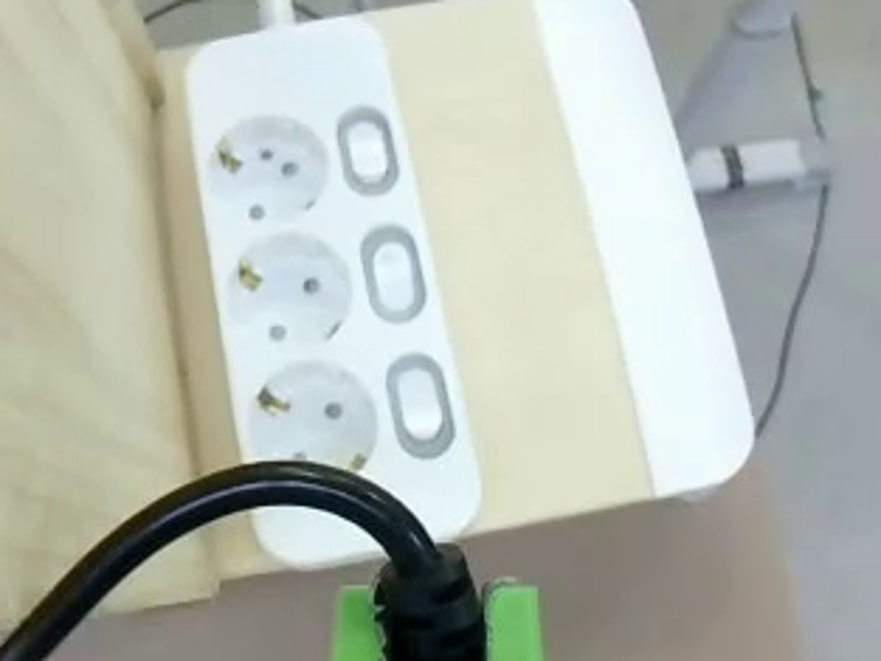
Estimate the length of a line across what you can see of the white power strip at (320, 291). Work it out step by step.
True size ≈ 6.8 cm
Endpoints: (216, 314), (434, 267)
Size in pixels = √((434 - 216)² + (314 - 267)²) = 223 px
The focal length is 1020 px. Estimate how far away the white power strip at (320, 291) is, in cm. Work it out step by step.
Distance = focal length × true size / size in pixels = 1020 × 6.8 / 223 = 31.1 cm
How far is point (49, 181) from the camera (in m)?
0.208
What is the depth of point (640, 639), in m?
0.371
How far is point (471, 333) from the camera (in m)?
0.342
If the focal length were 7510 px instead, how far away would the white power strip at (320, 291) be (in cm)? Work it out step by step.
Distance = focal length × true size / size in pixels = 7510 × 6.8 / 223 = 229.0 cm
